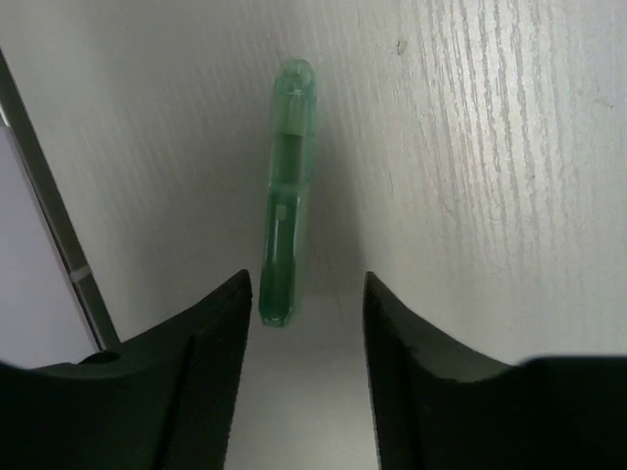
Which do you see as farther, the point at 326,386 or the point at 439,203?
the point at 326,386

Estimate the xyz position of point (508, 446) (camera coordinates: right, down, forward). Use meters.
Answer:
(0.020, 0.021, 0.043)

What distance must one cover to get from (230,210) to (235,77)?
46mm

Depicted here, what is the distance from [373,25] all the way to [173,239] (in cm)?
10.2

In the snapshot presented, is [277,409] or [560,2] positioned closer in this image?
[560,2]

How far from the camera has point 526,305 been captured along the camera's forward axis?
155 millimetres

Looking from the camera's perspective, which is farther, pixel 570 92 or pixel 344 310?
pixel 344 310

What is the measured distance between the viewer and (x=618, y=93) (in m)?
0.131

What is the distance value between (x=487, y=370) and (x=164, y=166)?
0.128 m

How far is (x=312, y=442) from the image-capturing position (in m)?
0.184

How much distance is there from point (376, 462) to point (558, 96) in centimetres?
15.8

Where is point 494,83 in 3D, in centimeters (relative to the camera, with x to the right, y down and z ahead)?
(5.7, -4.8, 13.5)

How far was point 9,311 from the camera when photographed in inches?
7.05

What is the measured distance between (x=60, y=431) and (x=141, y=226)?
0.122 m

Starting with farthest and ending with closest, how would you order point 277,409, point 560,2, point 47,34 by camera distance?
point 277,409 → point 47,34 → point 560,2

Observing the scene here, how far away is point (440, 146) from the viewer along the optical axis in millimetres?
142

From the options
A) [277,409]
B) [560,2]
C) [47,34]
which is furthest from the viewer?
[277,409]

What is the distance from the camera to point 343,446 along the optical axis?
0.598 ft

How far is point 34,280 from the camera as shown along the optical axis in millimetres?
173

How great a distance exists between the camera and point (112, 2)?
142mm

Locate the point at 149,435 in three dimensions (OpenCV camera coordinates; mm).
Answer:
(-25, 31, 66)

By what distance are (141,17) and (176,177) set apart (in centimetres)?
5.3

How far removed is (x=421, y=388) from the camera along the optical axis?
0.065m
